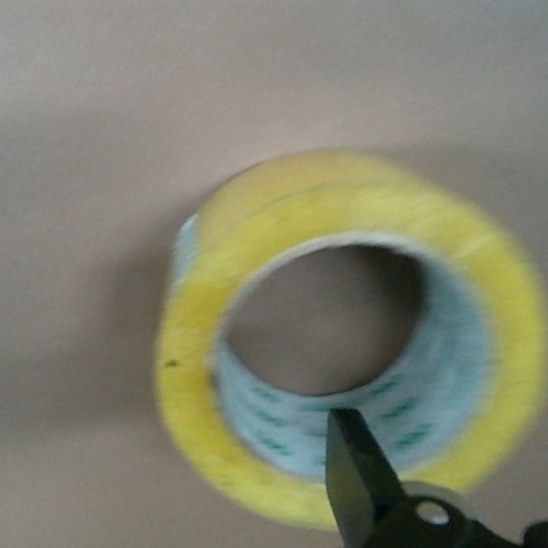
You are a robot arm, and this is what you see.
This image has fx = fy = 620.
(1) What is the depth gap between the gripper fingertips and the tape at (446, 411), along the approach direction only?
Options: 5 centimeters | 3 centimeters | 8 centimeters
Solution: 3 centimeters
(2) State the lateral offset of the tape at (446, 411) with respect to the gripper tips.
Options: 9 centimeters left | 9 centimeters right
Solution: 9 centimeters right
